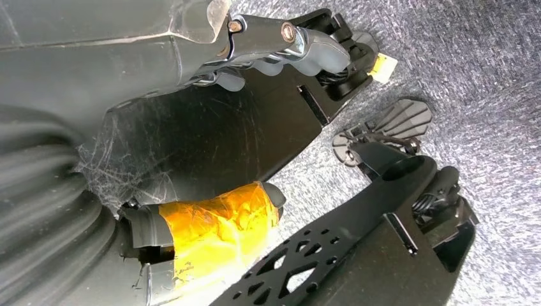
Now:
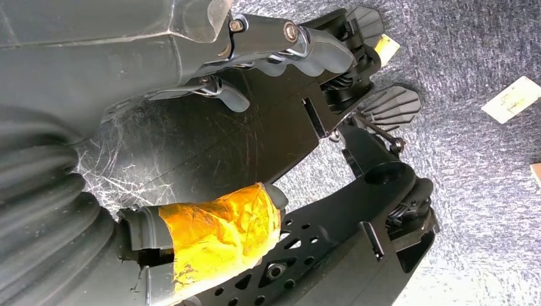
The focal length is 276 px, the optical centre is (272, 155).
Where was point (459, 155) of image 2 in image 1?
[486, 160]
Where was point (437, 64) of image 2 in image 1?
[439, 72]
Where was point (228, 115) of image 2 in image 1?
[223, 100]
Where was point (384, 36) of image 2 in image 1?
[380, 55]
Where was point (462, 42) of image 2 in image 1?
[459, 46]
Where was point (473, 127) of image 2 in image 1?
[494, 128]
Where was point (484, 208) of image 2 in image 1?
[532, 216]
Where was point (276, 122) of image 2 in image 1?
[273, 108]
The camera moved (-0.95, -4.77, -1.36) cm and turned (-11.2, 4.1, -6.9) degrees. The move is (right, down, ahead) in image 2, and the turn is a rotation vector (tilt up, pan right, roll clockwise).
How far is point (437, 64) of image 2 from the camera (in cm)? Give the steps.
In image 1: (439, 72)
Lens distortion: small
Without the rotation = (439, 72) rotated by (11.2, -4.1, 6.9) degrees = (436, 35)
Shift in y = 35 − 64 = -29 px
Pixels from centre = 35 − 155 = -120 px
Depth = (focal length × move down − pixels from centre × move ahead) / shift = (276 × (-4.77) − (-120) × (-1.36)) / (-29) = (-1316.52 − 163.2) / (-29) = -1479.72 / (-29) = 51.0 cm
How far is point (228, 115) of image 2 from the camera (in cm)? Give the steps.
In image 1: (223, 100)
Lens distortion: small
Without the rotation = (223, 100) rotated by (11.2, -4.1, 6.9) degrees = (209, 32)
Shift in y = 32 − 115 = -83 px
Pixels from centre = 32 − 155 = -123 px
Depth = (focal length × move down − pixels from centre × move ahead) / shift = (276 × (-4.77) − (-123) × (-1.36)) / (-83) = (-1316.52 − 167.28) / (-83) = -1483.8 / (-83) = 17.9 cm
